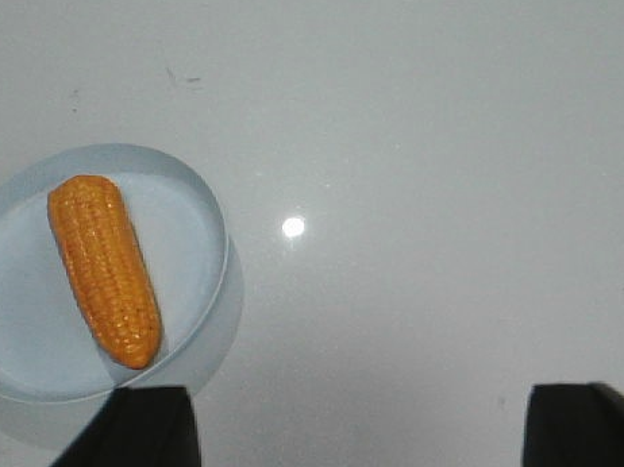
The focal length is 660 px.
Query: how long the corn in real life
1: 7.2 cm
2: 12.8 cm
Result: 2
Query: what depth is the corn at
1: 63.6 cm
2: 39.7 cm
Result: 2
